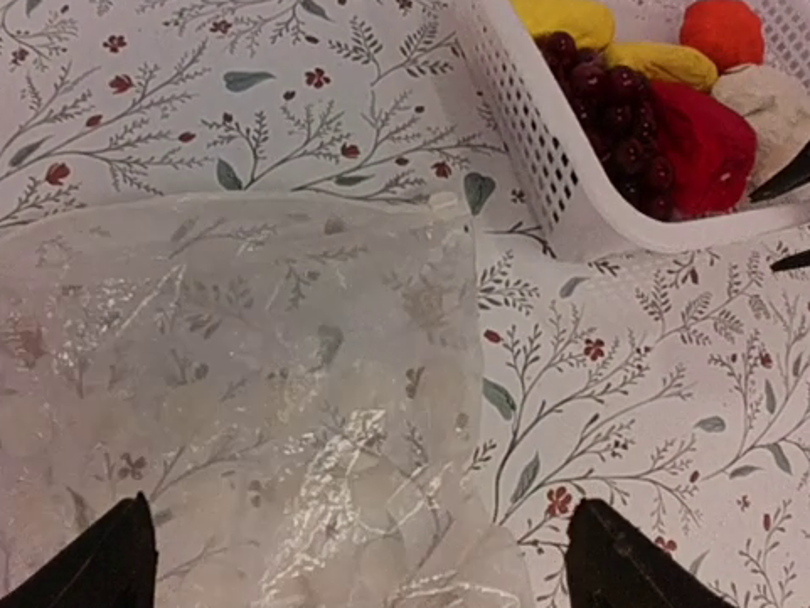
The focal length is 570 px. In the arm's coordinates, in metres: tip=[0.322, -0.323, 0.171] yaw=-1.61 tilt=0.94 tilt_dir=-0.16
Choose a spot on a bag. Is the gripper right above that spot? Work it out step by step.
Bag: pixel (231, 386)
Spot straight below the gripper: (301, 526)
Error right in the picture ≈ -0.036 m
Error up in the picture ≈ 0.065 m
Picture right, in the arm's axes = (cos(yaw), sin(yaw)) = (cos(-1.61), sin(-1.61)) = (-0.039, -0.999)
Picture up, in the arm's axes = (-sin(yaw), cos(yaw)) = (0.999, -0.039)
Move = error right · picture right + error up · picture up = -0.036 · (-0.039, -0.999) + 0.065 · (0.999, -0.039) = (0.066, 0.033) m
New position = tip + move = (0.322, -0.323) + (0.066, 0.033) = (0.388, -0.290) m
Length of the move = √(0.066² + 0.033²) = 0.074 m
Lined up (within 0.02 m)? 0.074 ≥ 0.02, so no
